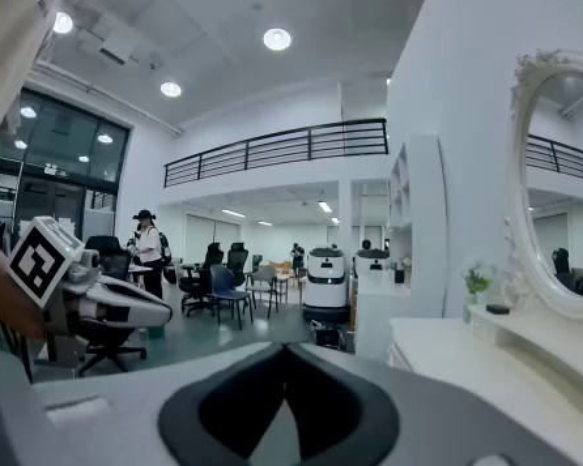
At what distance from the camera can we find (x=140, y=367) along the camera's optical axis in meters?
1.37

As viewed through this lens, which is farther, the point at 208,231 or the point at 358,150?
the point at 208,231

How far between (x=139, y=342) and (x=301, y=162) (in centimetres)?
425.2

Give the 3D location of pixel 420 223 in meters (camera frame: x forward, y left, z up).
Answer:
(1.287, -0.926, 0.075)

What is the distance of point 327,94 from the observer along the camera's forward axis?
13.857ft

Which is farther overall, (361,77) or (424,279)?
(361,77)

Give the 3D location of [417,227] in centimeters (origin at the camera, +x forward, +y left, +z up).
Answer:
(129.4, -90.9, 4.7)

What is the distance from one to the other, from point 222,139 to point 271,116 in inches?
56.99

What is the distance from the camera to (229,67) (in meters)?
3.70

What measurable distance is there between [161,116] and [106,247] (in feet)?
16.86

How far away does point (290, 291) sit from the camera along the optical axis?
4.57 metres

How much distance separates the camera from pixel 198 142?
207.37 inches

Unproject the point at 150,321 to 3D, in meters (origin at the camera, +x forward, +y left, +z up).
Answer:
(0.193, 0.169, -0.105)

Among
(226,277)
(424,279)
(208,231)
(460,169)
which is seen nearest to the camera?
(460,169)

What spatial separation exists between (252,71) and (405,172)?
4345mm

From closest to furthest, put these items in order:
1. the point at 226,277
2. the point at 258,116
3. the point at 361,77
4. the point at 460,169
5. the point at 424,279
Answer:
1. the point at 460,169
2. the point at 424,279
3. the point at 226,277
4. the point at 361,77
5. the point at 258,116

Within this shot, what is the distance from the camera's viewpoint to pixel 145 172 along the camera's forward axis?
4.67 metres

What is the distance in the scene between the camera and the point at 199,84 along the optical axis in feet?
13.34

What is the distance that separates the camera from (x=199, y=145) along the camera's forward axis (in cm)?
522.8

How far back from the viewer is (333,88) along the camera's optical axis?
418.3 centimetres

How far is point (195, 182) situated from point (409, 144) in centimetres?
522.4

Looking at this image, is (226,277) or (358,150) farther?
(358,150)

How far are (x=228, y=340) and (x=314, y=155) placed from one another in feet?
12.71
